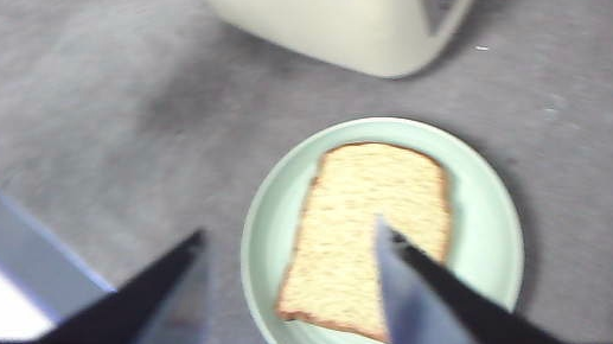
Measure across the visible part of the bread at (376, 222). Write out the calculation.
Real size ≈ 13.8 cm
Edge pixels: (346, 330), (398, 147)
Size in pixels = √((398 − 346)² + (330 − 147)²) = 190 px
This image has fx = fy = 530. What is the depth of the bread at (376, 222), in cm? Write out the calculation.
Distance = focal length × real size / size in pixels = 530 × 13.8 / 190 = 38.5 cm
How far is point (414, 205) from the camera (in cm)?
38.8
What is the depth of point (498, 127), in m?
0.413
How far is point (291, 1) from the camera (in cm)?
40.8
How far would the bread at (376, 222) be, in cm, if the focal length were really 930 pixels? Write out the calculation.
Distance = focal length × real size / size in pixels = 930 × 13.8 / 190 = 67.5 cm
